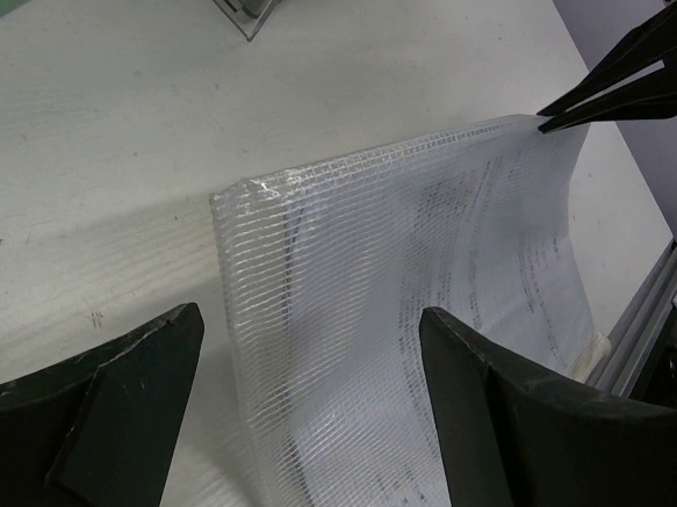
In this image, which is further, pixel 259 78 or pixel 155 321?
pixel 259 78

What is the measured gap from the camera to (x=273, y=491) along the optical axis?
0.195 m

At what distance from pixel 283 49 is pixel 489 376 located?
0.836ft

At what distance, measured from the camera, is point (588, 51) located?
0.645 metres

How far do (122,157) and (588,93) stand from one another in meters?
0.232

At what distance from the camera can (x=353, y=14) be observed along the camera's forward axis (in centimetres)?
33.7

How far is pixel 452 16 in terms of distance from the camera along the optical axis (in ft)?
1.390

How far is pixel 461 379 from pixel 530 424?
3.4cm

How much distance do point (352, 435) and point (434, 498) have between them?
6.4 cm

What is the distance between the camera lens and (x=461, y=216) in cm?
25.2

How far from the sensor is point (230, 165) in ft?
0.770

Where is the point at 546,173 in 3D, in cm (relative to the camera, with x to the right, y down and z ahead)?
(13.4, -5.1, 29.8)

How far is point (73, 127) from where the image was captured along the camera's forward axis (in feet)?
0.636

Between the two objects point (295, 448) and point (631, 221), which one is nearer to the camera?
point (295, 448)

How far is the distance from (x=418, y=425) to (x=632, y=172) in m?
0.499

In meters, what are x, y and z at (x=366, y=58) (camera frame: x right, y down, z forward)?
(0.020, -0.139, 0.329)

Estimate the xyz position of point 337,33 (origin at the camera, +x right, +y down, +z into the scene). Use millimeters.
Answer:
(-1, -153, 319)

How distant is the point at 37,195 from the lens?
17.7cm

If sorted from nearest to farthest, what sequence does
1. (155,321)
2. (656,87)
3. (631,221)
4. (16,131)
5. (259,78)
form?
(155,321) < (16,131) < (656,87) < (259,78) < (631,221)

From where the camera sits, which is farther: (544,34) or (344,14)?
(544,34)

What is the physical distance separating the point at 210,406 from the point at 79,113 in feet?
0.461

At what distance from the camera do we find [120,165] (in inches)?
7.91

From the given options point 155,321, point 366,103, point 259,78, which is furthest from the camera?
point 366,103
